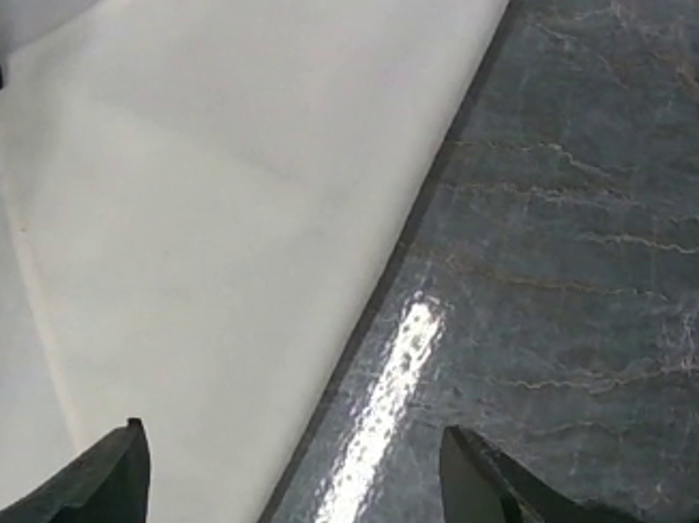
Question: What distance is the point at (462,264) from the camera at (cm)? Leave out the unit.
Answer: 31.0

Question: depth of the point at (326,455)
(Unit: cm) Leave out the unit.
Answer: 32.1

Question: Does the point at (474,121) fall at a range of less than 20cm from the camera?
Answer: No

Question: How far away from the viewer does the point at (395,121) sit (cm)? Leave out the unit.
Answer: 32.6

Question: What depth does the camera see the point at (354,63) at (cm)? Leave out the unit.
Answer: 33.5

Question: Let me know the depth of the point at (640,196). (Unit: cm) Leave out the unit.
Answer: 29.0

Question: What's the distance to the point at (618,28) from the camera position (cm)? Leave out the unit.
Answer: 30.0

